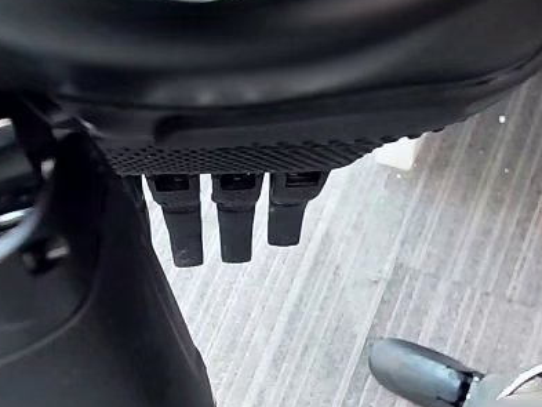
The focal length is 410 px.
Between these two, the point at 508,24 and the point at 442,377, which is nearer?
the point at 508,24

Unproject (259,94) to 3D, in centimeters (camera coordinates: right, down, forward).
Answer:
(-0.2, -1.7, 6.4)

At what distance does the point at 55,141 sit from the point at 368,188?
656mm

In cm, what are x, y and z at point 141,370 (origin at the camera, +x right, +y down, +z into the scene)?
(-2.3, 2.9, 7.1)

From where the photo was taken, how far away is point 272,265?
0.677m

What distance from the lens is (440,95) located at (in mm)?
75

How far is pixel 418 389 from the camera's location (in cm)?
59.4

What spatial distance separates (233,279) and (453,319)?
0.326 metres

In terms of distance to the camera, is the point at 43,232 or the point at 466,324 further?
the point at 466,324

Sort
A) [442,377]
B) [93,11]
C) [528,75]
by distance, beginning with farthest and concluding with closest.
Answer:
[442,377]
[528,75]
[93,11]

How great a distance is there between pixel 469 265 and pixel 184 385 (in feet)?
2.116

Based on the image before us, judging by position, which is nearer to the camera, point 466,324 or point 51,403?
point 51,403

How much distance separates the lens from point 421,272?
2.137ft

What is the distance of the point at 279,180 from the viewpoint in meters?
0.145

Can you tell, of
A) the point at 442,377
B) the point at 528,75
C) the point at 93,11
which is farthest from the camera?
the point at 442,377

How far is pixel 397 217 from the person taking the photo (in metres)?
0.672

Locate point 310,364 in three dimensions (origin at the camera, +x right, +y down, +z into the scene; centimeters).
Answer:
(5.8, 24.4, 63.9)

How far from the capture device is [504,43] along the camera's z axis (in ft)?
0.229

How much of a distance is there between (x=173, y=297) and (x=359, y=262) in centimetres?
60.1

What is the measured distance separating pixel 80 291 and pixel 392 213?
65.2 cm

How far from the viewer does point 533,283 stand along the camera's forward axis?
2.100 ft

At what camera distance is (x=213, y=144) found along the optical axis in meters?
0.076

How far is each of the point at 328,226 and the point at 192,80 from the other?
0.632 metres
